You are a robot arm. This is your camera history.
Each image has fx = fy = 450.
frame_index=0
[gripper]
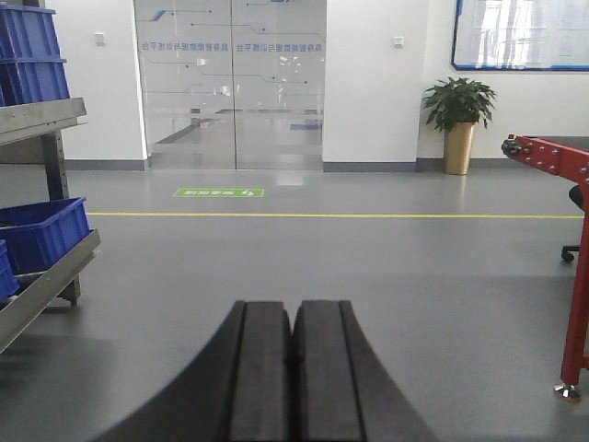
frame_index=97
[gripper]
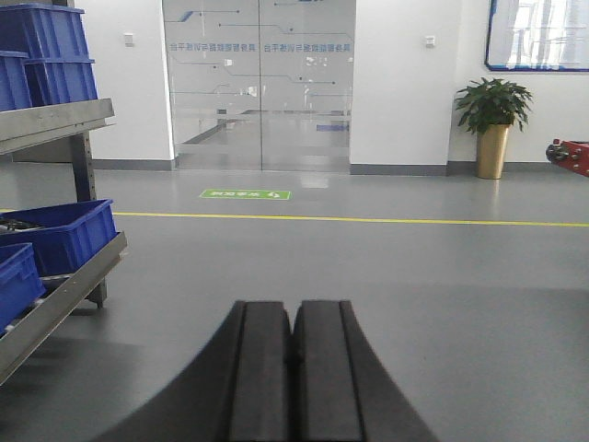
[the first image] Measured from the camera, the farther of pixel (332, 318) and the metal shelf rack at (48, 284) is the metal shelf rack at (48, 284).
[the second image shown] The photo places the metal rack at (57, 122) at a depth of 1.45 m.
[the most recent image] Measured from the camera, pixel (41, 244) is 1.55 m away.
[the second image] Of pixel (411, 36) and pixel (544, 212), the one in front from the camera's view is pixel (544, 212).
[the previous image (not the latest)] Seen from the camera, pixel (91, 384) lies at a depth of 1.52 m.
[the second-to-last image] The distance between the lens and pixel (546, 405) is 1.42 m.
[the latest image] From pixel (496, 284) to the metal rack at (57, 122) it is 1.99 m.
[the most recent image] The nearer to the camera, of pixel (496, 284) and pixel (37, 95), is pixel (37, 95).
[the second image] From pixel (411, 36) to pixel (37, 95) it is 3.48 m.
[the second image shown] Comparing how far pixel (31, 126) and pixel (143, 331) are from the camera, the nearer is pixel (31, 126).
